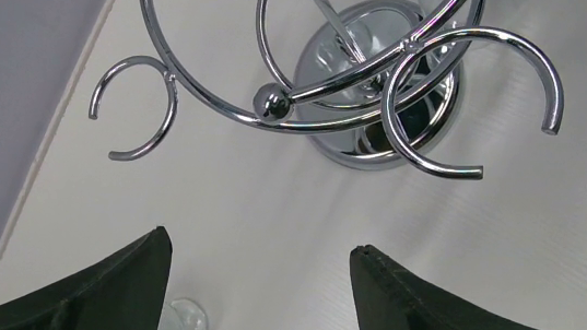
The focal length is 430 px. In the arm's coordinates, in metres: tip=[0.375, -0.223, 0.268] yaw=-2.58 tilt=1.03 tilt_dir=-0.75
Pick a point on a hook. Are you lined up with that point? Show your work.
Hook: pixel (134, 154)
Where the gripper would land if lowered straight down: (378, 247)
Gap right in the image ≈ -0.059 m
Gap up in the image ≈ 0.042 m
Image right, in the arm's axes = (cos(yaw), sin(yaw)) = (cos(-2.58), sin(-2.58)) = (-0.846, -0.533)
Image up, in the arm's axes = (-sin(yaw), cos(yaw)) = (0.533, -0.846)
Move = gap right * image right + gap up * image up = -0.059 * (-0.846, -0.533) + 0.042 * (0.533, -0.846) = (0.072, -0.004) m
Target = tip + move = (0.375, -0.223) + (0.072, -0.004) = (0.447, -0.227) m
Length of the move = sqrt(0.072^2 + (-0.004)^2) = 0.072 m
Lined up (within 0.02 m)? 0.072 >= 0.02, so no
